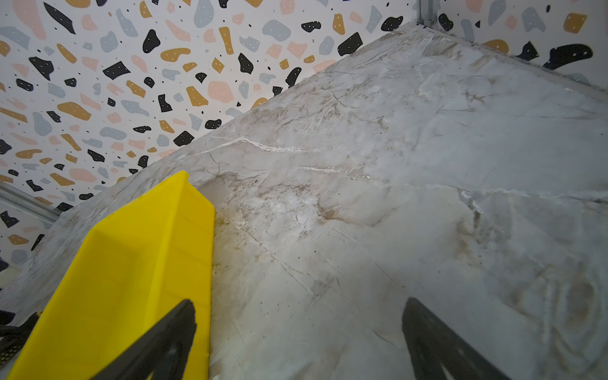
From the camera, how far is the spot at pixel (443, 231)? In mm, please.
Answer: 187 mm
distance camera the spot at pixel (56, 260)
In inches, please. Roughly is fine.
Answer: 19 in
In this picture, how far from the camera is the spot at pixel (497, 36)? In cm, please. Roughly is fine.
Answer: 35 cm
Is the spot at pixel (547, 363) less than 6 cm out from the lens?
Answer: nope
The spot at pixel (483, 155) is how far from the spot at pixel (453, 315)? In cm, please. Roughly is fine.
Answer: 15 cm
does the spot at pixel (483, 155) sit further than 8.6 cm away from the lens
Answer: yep
